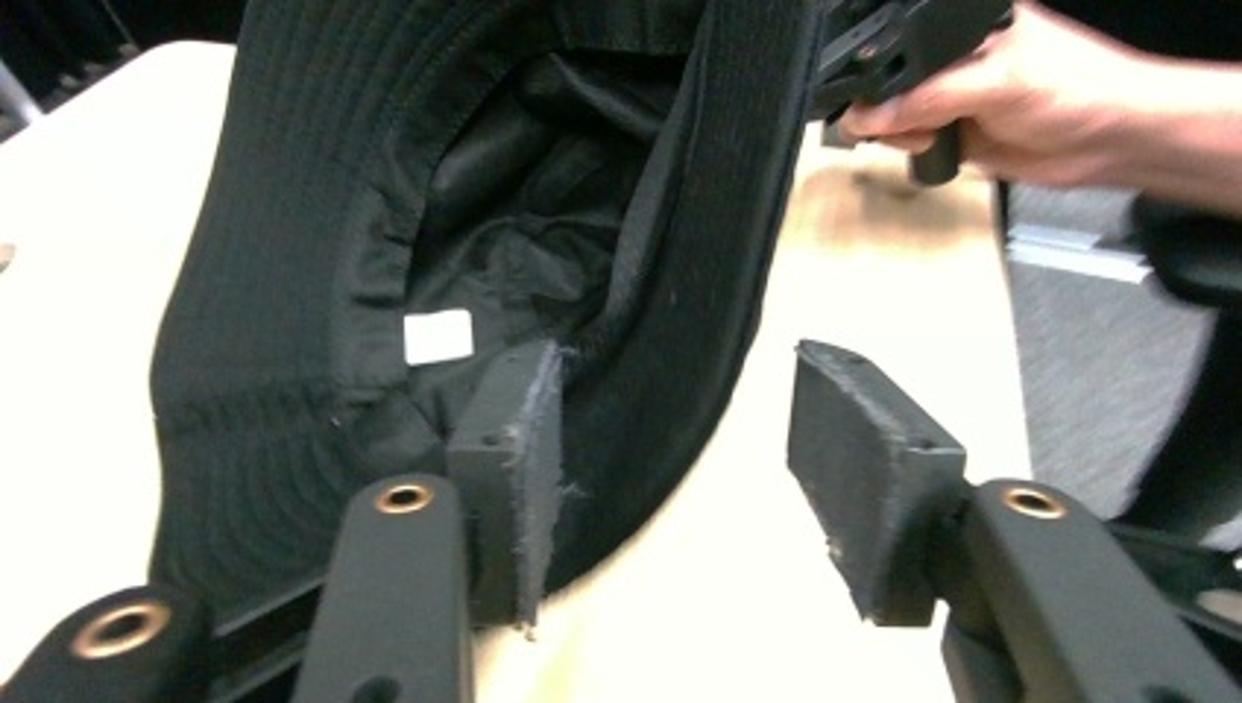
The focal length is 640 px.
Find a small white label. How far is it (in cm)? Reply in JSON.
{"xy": [437, 332], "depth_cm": 28.8}
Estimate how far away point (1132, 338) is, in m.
1.120
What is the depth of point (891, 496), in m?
0.073
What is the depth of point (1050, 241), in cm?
127.2
